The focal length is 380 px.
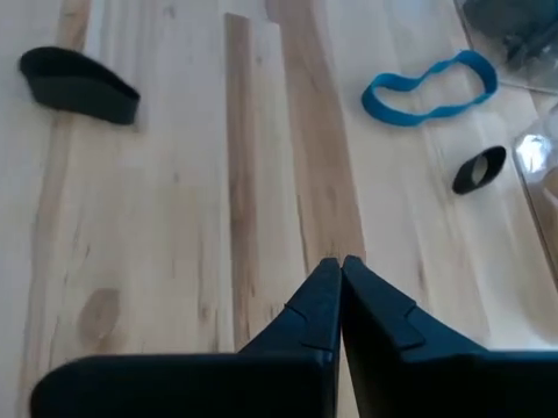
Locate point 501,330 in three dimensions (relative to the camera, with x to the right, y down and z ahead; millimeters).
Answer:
(156, 85, 251)

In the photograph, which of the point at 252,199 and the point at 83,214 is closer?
the point at 83,214

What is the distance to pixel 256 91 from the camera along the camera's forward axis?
0.269m

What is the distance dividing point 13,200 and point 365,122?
0.228m

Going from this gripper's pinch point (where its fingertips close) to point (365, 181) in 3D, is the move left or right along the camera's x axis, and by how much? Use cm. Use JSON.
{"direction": "right", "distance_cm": 4.3}

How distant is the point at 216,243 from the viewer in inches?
8.67

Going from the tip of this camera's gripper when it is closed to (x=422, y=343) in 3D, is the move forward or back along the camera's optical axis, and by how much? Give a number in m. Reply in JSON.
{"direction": "back", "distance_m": 0.049}

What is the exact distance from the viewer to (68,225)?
7.97 inches

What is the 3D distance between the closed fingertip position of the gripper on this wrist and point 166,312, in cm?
12.4

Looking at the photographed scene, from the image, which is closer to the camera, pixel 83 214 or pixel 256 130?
pixel 83 214

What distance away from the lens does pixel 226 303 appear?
209 mm

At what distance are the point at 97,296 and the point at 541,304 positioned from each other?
0.299 metres

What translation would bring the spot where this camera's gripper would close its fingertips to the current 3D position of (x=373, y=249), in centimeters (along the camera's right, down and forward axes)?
(4.4, 0.8, 13.9)

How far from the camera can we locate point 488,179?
0.921 ft

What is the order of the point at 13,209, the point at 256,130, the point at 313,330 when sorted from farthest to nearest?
the point at 256,130
the point at 13,209
the point at 313,330

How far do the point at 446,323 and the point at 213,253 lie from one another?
0.159 metres

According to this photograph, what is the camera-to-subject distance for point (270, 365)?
3.4 centimetres

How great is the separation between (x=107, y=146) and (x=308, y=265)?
0.136 metres

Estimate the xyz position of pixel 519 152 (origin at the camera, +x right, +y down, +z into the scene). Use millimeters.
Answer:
(215, -51, 321)

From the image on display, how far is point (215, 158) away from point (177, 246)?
0.201 ft

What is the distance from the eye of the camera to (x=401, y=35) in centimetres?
34.0

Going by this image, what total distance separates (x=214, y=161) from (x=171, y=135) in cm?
3.1

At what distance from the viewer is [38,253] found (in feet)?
0.636

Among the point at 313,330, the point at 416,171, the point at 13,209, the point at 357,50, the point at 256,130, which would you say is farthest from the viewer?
the point at 357,50

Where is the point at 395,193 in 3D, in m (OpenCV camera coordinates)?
(0.086, -0.012, 0.270)

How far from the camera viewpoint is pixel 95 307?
0.192 meters
